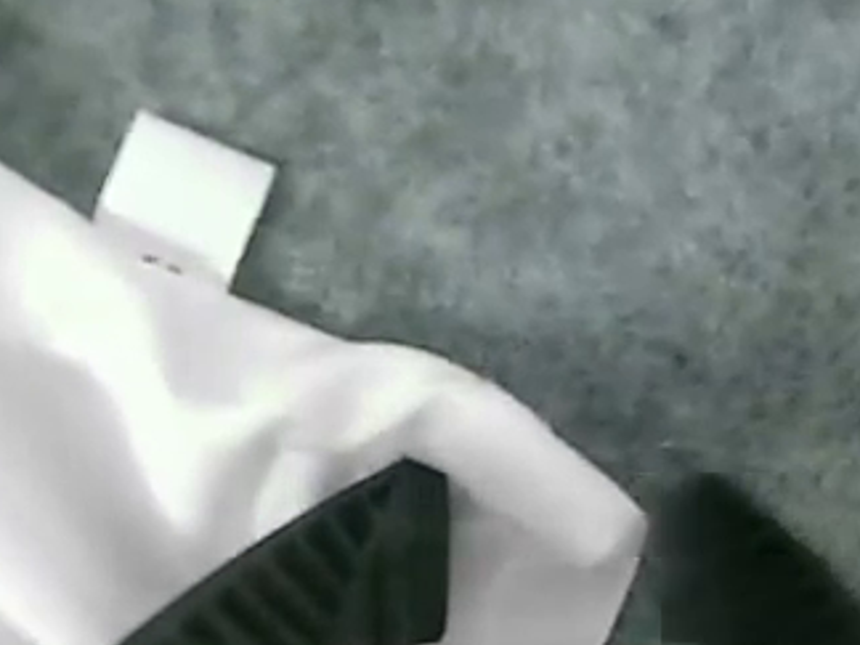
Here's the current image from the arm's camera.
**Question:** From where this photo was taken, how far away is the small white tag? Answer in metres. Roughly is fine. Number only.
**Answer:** 0.11

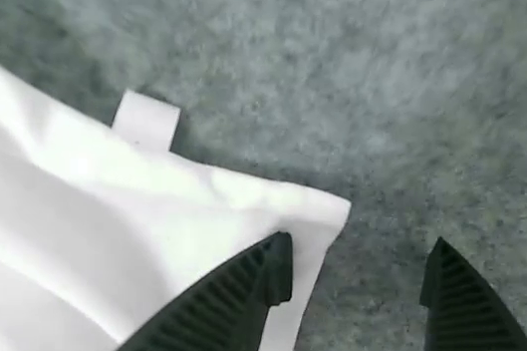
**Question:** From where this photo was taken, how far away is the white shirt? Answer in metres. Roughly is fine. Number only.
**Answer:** 0.11

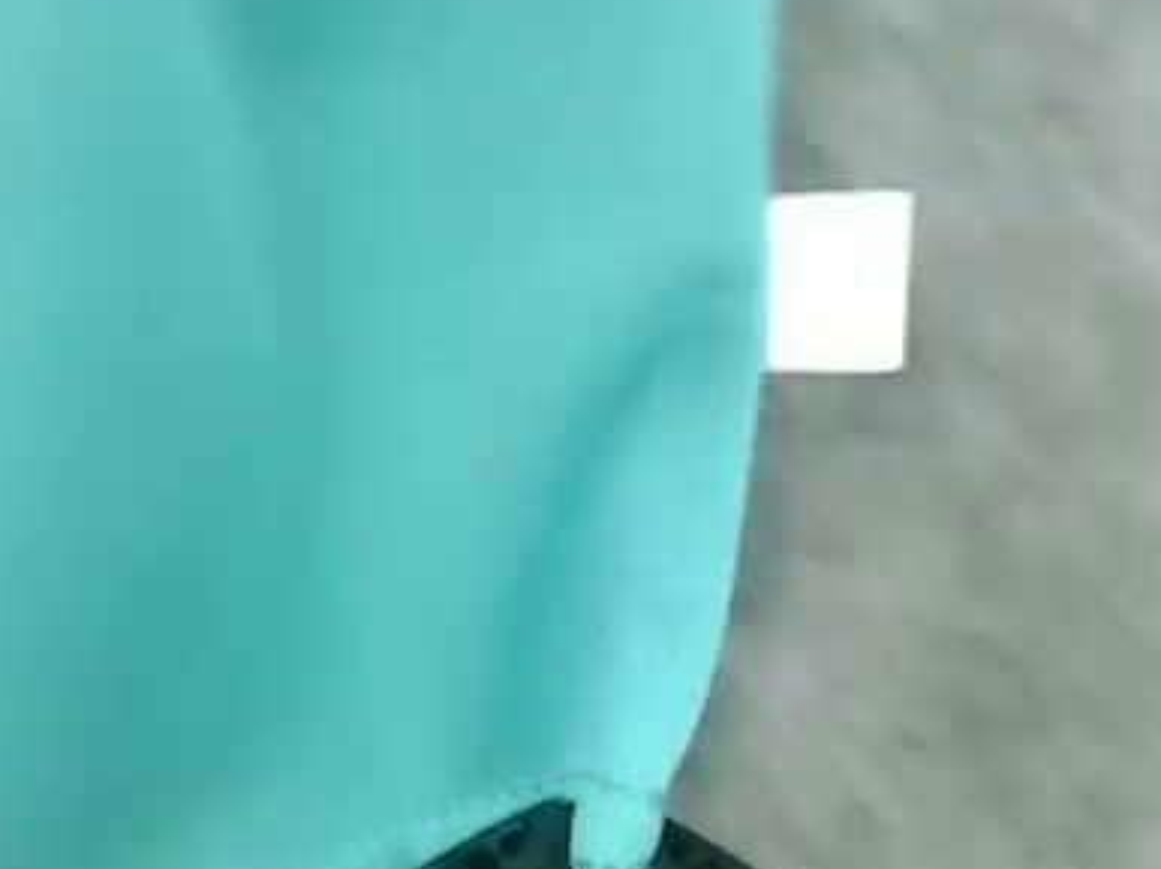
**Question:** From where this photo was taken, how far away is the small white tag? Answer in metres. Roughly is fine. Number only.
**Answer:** 0.12

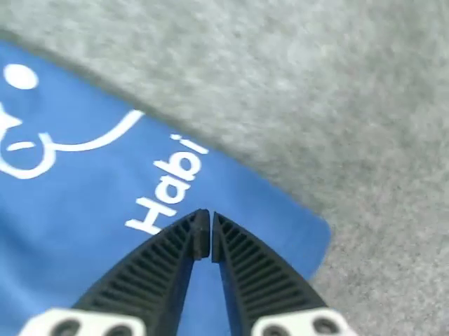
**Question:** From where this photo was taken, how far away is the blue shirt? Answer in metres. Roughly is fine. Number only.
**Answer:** 0.16

